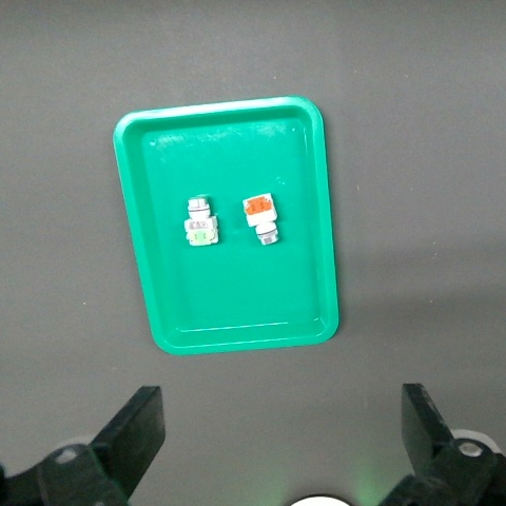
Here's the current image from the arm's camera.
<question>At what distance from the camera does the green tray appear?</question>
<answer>587 millimeters</answer>
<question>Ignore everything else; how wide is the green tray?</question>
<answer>262 millimeters</answer>
